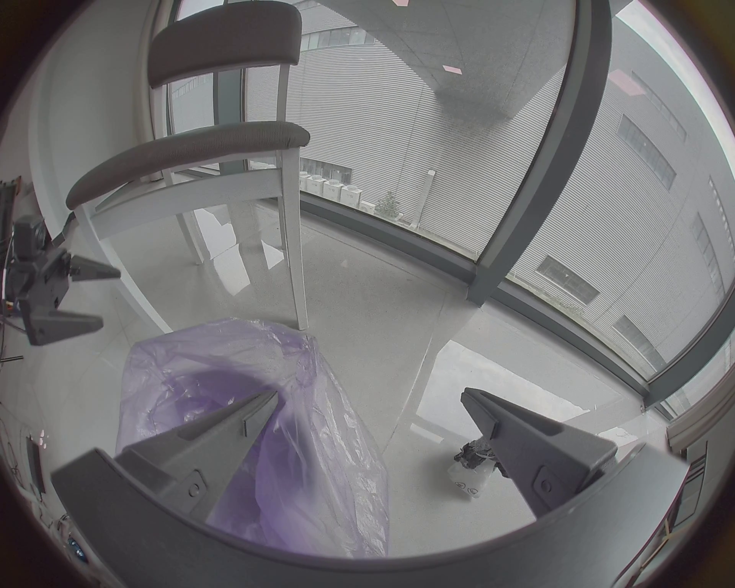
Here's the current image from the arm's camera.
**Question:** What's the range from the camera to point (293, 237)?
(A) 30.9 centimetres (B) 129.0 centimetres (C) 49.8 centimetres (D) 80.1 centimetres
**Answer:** (A) 30.9 centimetres

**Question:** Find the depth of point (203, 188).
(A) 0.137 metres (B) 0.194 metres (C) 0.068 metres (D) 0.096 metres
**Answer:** (B) 0.194 metres

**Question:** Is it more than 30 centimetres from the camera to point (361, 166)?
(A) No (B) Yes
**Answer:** (B) Yes

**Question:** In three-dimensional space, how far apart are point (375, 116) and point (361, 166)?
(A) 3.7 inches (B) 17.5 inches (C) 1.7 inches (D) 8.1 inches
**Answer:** (D) 8.1 inches

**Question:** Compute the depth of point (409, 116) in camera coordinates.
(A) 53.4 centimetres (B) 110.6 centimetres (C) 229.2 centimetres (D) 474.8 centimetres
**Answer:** (A) 53.4 centimetres

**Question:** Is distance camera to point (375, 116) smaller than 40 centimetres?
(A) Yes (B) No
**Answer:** (B) No

